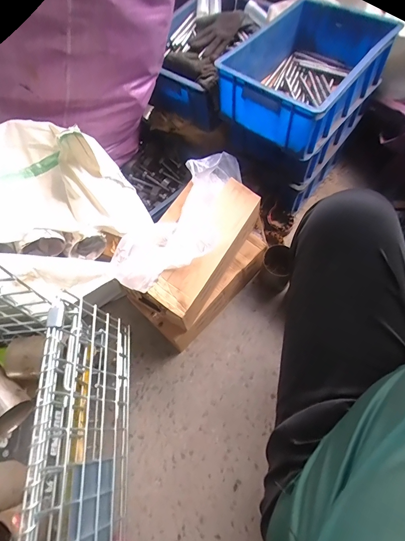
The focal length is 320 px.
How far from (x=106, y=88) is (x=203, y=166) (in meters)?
0.269

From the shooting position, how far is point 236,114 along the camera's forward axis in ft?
2.704

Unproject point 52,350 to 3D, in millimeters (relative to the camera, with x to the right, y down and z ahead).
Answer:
(-239, 127, 516)

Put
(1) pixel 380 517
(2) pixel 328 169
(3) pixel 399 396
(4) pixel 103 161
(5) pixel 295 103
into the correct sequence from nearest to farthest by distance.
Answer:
(1) pixel 380 517 → (3) pixel 399 396 → (5) pixel 295 103 → (4) pixel 103 161 → (2) pixel 328 169

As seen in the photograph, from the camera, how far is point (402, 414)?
29.9 cm

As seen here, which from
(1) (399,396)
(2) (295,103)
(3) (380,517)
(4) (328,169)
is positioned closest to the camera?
(3) (380,517)

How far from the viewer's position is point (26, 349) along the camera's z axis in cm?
67.9

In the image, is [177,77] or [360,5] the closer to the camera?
[177,77]

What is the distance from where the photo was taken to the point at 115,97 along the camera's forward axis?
740 millimetres

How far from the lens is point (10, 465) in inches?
23.61

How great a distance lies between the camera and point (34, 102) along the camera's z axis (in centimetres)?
70.6

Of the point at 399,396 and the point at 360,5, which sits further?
the point at 360,5

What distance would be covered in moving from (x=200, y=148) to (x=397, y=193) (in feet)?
1.987

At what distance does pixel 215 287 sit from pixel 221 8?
0.863 metres

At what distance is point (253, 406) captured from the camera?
80.7 cm

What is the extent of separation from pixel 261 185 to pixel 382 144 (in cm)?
39.8

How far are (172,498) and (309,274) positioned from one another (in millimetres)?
623

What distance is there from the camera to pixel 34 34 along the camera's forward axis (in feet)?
1.925

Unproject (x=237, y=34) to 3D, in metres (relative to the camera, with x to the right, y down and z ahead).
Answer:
(0.103, -0.699, 0.943)

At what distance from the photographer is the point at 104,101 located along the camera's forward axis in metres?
0.737

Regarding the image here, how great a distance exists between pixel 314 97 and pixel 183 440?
0.957 m

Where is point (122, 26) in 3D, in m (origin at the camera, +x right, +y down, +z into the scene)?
(-0.151, -0.463, 0.605)

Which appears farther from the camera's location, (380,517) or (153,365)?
(153,365)
